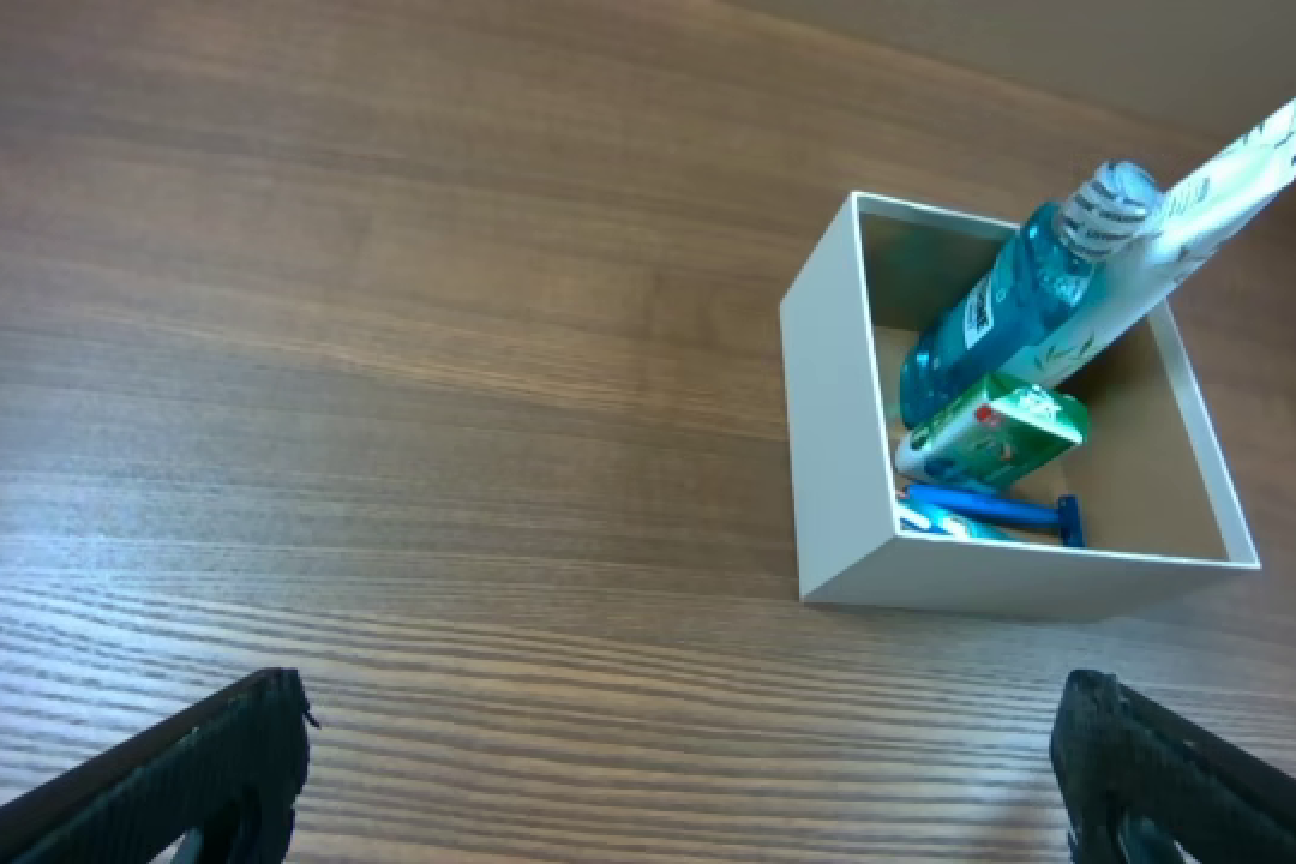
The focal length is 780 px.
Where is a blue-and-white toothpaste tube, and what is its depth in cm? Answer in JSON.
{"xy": [1230, 188], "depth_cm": 32.8}
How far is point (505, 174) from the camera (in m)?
0.473
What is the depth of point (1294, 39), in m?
0.623
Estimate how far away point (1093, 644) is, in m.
0.428
